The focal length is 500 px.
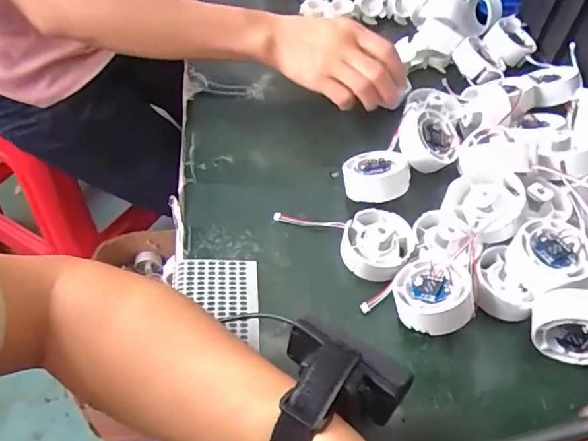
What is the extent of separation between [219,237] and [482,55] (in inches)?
14.24

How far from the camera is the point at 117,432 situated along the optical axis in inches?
33.66

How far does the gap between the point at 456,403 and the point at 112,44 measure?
0.430 metres

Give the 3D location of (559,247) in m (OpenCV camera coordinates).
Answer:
(0.191, 0.020, 0.360)

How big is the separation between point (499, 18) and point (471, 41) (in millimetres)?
67

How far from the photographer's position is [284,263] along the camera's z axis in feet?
1.300

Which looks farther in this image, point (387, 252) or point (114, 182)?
point (114, 182)

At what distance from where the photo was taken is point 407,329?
0.370 m

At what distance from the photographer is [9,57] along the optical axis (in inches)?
29.42

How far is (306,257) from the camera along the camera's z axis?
403 mm

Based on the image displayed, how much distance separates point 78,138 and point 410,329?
2.268 ft

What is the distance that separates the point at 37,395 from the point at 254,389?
0.966 m

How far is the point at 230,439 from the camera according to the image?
0.263 metres

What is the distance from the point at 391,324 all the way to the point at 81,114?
687 mm

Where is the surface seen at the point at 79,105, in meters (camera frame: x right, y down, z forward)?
(-0.359, -0.193, 0.844)

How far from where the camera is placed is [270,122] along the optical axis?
1.806 feet

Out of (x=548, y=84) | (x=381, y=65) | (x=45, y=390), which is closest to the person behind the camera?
(x=381, y=65)

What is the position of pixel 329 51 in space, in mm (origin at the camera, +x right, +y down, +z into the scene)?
(33, -157, 465)

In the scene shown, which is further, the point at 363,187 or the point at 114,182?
the point at 114,182

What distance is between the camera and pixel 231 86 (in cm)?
54.7

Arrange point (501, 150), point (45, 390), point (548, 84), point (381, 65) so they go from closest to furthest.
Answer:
point (501, 150) → point (381, 65) → point (548, 84) → point (45, 390)

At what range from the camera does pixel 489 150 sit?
1.289ft

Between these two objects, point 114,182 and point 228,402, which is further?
point 114,182
